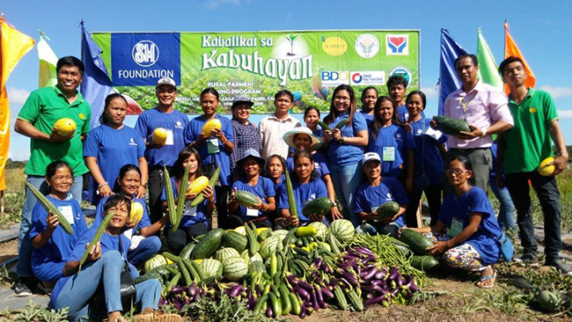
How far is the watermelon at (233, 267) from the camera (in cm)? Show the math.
Endpoints: (222, 269), (248, 269)
Actual span ≈ 29.1 cm
Apparent span = 248 − 222 = 26 px
Focal length ≈ 420 px
Distance = focal length × actual span ÷ apparent span = 420 × 29.1 ÷ 26 = 470.1 cm
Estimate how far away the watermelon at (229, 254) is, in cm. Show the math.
Endpoints: (215, 258), (237, 250)
Actual span ≈ 27.7 cm
Apparent span = √((237 − 215)² + (258 − 250)²) = 23 px
Distance = focal length × actual span ÷ apparent span = 420 × 27.7 ÷ 23 = 505.8 cm
